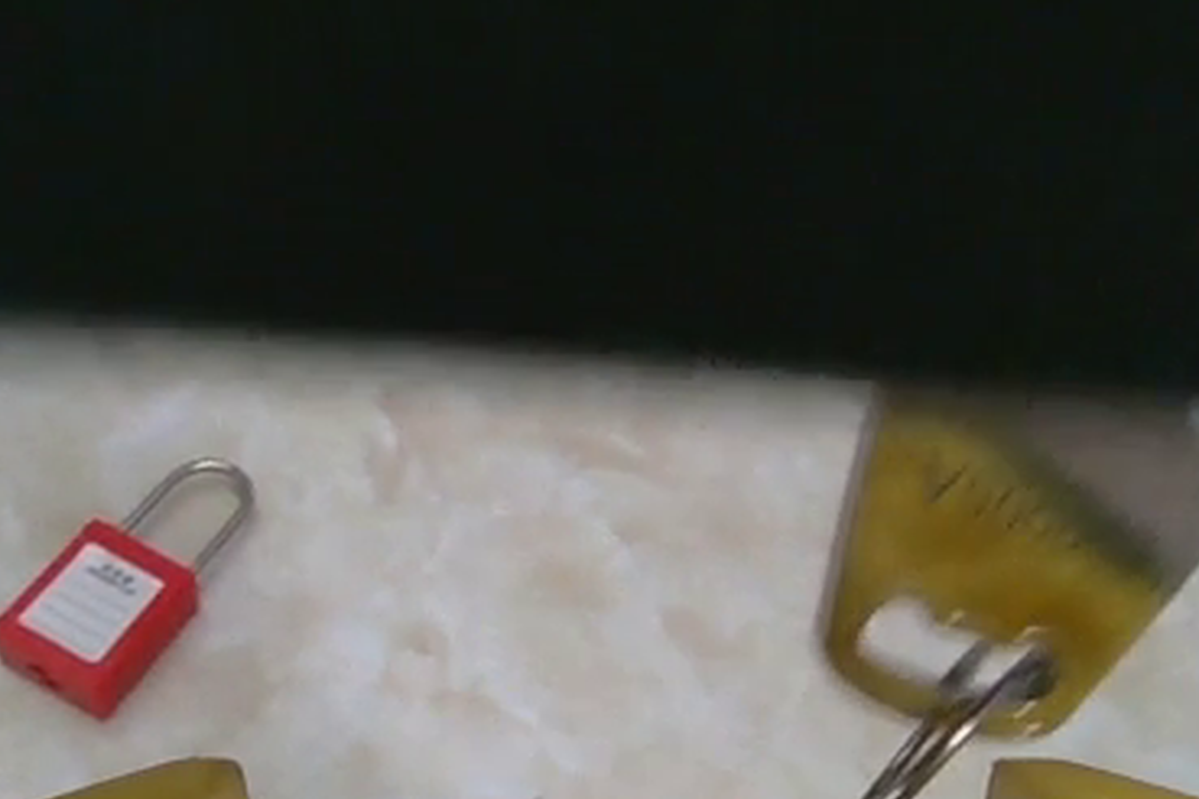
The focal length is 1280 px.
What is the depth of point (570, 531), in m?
0.434
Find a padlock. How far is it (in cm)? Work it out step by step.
Position in the image: (86, 628)
Edge pixels: (83, 530), (184, 622)
Apparent span = sqrt((184 - 83)^2 + (622 - 530)^2) = 137 px
True span: about 4.1 cm
Depth = focal length * true span / apparent span = 1280 * 4.1 / 137 = 38.3 cm
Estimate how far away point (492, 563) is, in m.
0.421
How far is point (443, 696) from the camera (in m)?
0.387
